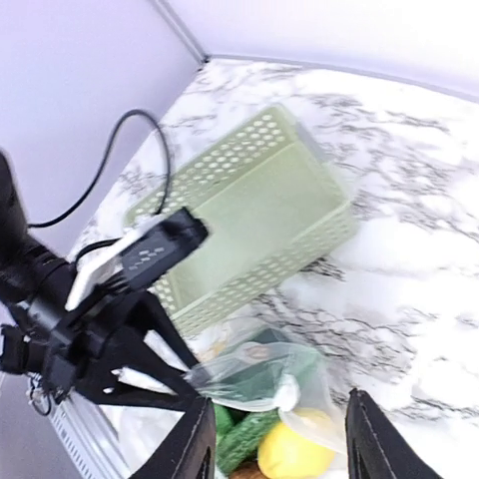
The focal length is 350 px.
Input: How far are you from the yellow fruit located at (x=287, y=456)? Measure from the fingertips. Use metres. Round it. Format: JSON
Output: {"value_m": 0.19}
